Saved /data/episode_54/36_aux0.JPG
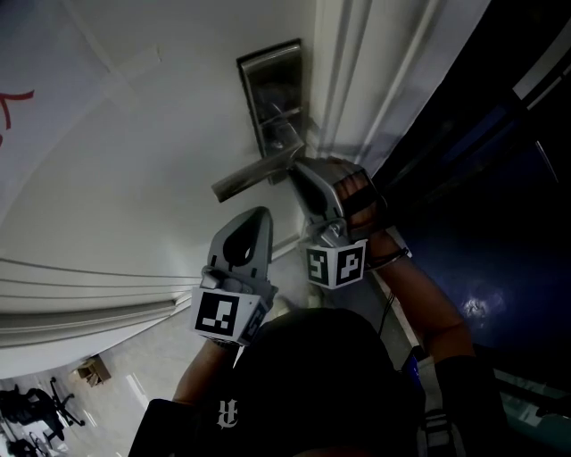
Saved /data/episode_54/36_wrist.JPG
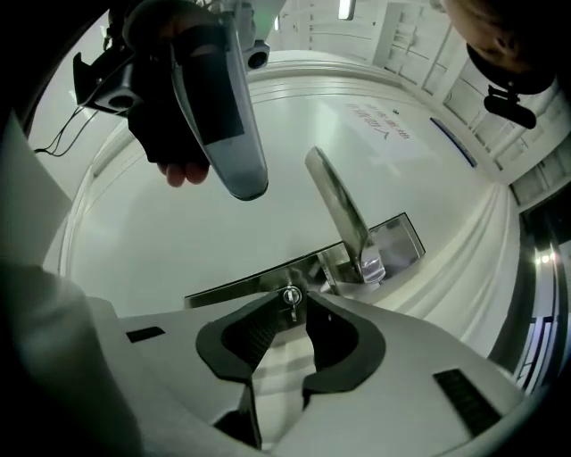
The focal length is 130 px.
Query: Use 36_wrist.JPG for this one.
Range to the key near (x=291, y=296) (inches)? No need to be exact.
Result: 5 in
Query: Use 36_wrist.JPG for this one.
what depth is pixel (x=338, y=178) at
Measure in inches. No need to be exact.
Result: 4 in
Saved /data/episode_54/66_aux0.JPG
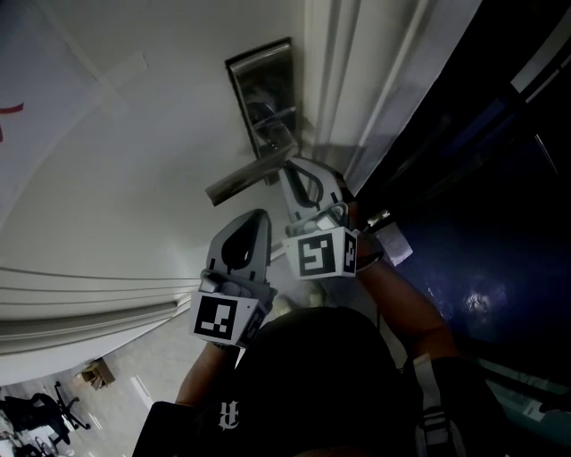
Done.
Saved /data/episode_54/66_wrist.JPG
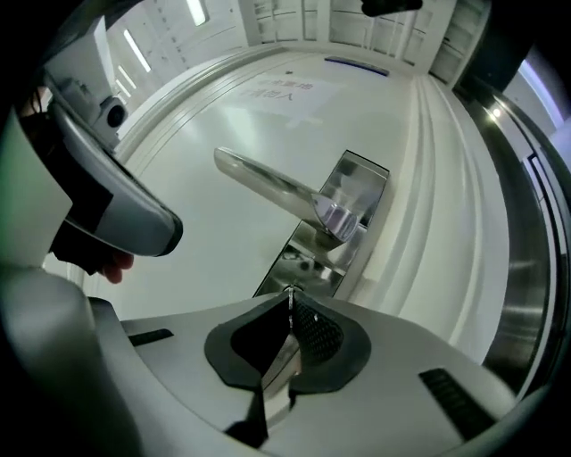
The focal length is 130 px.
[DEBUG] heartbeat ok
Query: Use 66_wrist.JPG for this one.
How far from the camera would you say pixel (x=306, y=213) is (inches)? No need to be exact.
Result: 3 in
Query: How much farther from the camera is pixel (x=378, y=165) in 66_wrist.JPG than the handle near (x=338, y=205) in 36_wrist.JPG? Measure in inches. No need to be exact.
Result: 2 in
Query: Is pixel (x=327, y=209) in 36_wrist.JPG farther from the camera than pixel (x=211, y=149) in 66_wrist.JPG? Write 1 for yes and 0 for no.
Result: 0
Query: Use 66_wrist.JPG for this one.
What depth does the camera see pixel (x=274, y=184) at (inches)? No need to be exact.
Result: 4 in
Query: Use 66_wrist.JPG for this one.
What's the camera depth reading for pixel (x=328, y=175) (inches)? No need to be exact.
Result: 6 in
